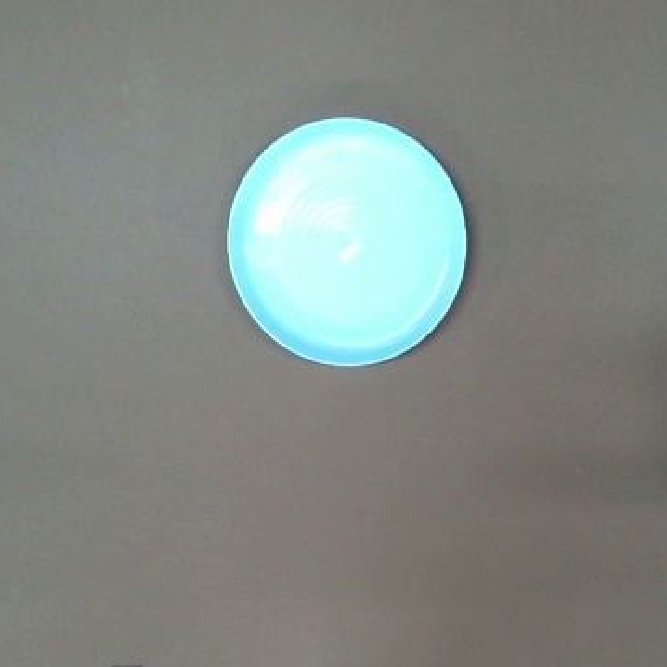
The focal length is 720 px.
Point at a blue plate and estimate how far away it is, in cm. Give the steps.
Location: (346, 218)
Edges: (346, 119), (346, 365)
Apparent size = 365 - 119 = 246 px
Real size ≈ 18.4 cm
Distance = focal length · real size / apparent size = 720 · 18.4 / 246 = 53.9 cm
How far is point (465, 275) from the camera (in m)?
0.57
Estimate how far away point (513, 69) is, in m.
0.53
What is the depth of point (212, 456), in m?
0.61
